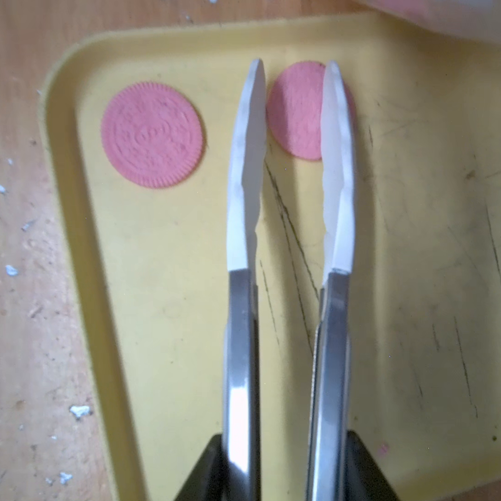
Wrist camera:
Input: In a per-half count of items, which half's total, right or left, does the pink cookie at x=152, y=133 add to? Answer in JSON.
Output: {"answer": "left"}
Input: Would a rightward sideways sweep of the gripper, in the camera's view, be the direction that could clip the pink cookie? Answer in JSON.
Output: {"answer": "no"}
